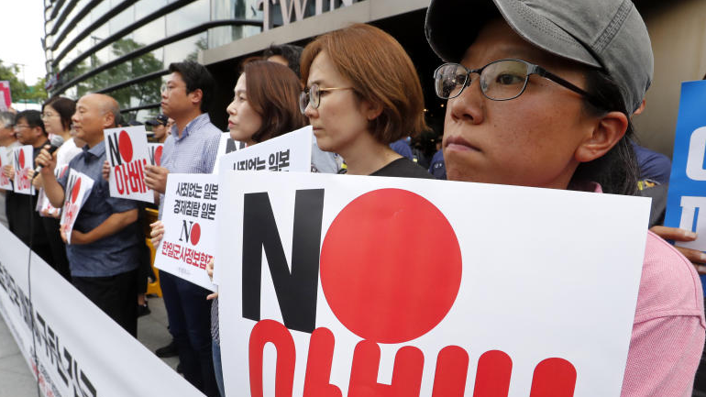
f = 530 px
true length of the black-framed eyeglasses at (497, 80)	160 mm
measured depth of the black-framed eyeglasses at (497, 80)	536 mm
